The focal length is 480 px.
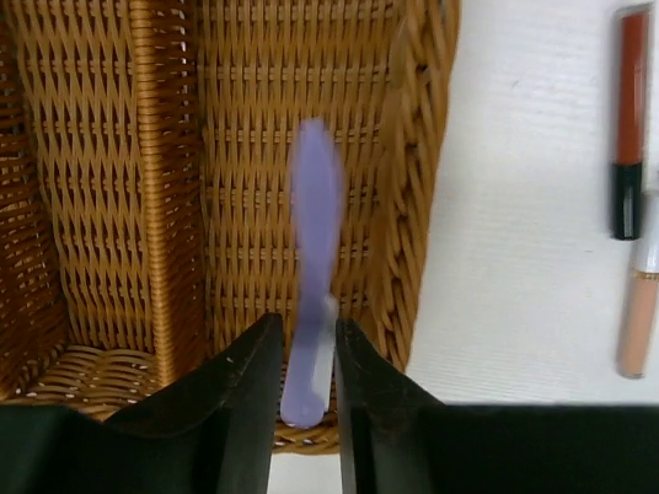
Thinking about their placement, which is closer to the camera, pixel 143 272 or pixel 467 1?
pixel 467 1

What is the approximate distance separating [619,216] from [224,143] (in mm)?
190

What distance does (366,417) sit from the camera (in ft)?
0.242

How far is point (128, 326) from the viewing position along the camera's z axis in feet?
0.869

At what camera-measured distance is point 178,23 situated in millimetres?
190

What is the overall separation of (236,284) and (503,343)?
0.150 m

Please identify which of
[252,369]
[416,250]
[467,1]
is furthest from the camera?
[467,1]

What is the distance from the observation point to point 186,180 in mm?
212

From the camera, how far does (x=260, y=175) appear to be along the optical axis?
23.0cm

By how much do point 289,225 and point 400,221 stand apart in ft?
0.228

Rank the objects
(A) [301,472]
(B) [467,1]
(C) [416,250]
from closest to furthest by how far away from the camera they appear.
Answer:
(C) [416,250] < (B) [467,1] < (A) [301,472]

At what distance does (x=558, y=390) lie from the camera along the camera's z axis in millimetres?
275

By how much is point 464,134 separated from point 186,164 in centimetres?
12.7

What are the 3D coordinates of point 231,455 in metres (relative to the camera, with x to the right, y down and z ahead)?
(-0.018, 0.039, 0.088)

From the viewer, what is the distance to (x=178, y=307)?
21.1 cm

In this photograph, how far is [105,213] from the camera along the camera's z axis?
24.2cm

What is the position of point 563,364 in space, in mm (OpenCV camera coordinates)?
(133, 66, 269)

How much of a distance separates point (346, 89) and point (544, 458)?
0.668 ft

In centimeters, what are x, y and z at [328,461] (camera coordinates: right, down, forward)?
(0.0, 13.8, 30.3)

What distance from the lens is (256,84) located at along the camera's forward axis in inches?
8.52

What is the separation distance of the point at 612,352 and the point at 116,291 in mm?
276

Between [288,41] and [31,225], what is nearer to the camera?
[288,41]

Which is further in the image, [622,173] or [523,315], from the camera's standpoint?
[523,315]
